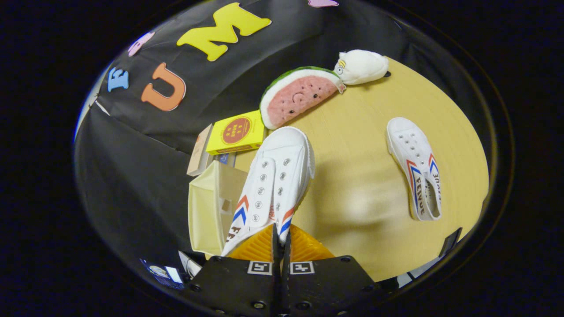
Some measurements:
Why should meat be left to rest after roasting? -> Resting lets the juices settle back through the meat, so less is lost when it's carved.
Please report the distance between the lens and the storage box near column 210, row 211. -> 40.1 cm.
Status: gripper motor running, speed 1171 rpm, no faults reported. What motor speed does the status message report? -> The reported motor speed is 1171 rpm.
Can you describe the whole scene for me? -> A wide fisheye view shows a gripper at a white sneaker with red and blue stripes, with a similar sneaker lying to the right on a light wooden table. Near the far edge of the table are a watermelon-slice plush and a small white plush, with some boxes and a pale container to the left. Colourful letters stand out against the dark fabric beyond.
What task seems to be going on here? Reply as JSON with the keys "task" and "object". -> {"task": "picking up or placing a shoe", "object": "white sneaker"}
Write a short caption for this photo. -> Gripper at work on a cluttered tabletop
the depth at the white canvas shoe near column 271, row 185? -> 14.1 cm.
